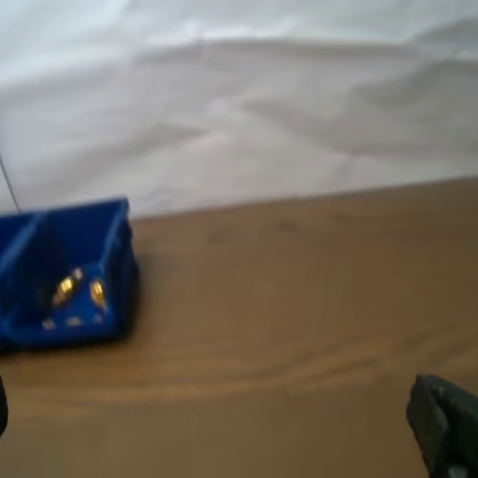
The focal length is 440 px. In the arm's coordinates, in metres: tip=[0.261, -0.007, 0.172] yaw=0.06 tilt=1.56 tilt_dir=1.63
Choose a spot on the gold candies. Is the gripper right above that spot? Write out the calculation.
Gold candies: pixel (73, 288)
Where the gripper would land: below the picture
Gap right in the picture ≈ -0.183 m
Gap up in the picture ≈ 0.318 m
Picture right, in the arm's axes = (cos(yaw), sin(yaw)) = (cos(0.06), sin(0.06)) = (0.998, 0.060)
Picture up, in the arm's axes = (-sin(yaw), cos(yaw)) = (-0.060, 0.998)
Move = gap right × picture right + gap up × picture up = -0.183 × (0.998, 0.060) + 0.318 × (-0.060, 0.998) = (-0.202, 0.306) m
Target = tip + move = (0.261, -0.007) + (-0.202, 0.306) = (0.059, 0.299) m
Distance to move = √((-0.202)² + 0.306²) = 0.367 m
Lined up (within 0.02 m)? 0.367 ≥ 0.02, so no
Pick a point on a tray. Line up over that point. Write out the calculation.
Tray: pixel (125, 271)
Where the gripper would land: below the picture
Gap right in the picture ≈ -0.111 m
Gap up in the picture ≈ 0.288 m
Picture right, in the arm's axes = (cos(yaw), sin(yaw)) = (cos(0.06), sin(0.06)) = (0.998, 0.060)
Picture up, in the arm's axes = (-sin(yaw), cos(yaw)) = (-0.060, 0.998)
Move = gap right × picture right + gap up × picture up = -0.111 × (0.998, 0.060) + 0.288 × (-0.060, 0.998) = (-0.128, 0.281) m
Target = tip + move = (0.261, -0.007) + (-0.128, 0.281) = (0.133, 0.274) m
Distance to move = √((-0.128)² + 0.281²) = 0.309 m
Already lined up (within 0.02 m)? 0.309 ≥ 0.02, so no
